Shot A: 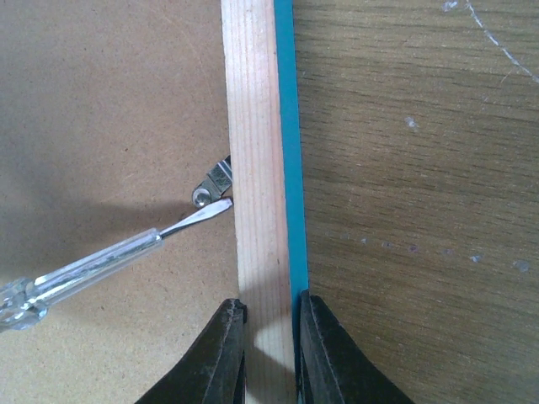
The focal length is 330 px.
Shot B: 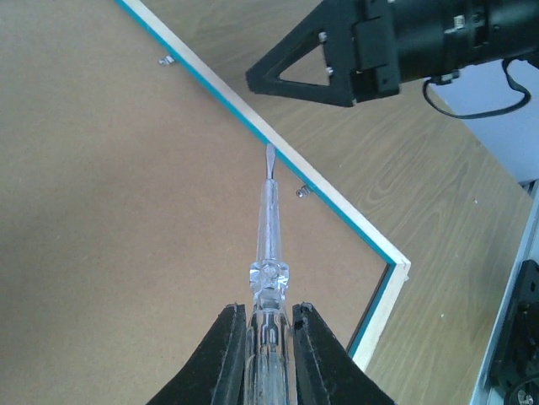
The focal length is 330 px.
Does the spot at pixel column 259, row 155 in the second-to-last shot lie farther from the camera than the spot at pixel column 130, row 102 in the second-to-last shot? Nope
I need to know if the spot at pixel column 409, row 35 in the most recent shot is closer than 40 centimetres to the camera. Yep
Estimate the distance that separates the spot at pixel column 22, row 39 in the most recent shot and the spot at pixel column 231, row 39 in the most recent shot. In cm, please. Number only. 19.9
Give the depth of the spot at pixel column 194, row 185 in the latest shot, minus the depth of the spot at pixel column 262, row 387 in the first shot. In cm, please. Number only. 18.9
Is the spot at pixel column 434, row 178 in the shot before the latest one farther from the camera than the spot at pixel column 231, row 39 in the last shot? Nope
